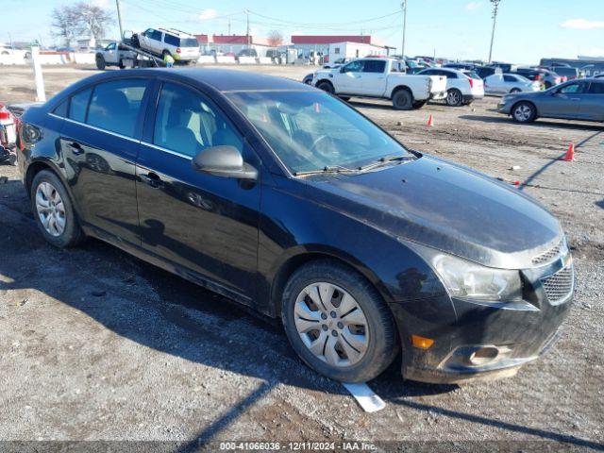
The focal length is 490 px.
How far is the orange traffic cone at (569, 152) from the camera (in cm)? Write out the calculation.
Opposite edges: (569, 143), (569, 161)
True size ~ 38.2 cm
Apparent size = 161 - 143 = 18 px
Depth = focal length * true size / apparent size = 490 * 38.2 / 18 = 1039.9 cm
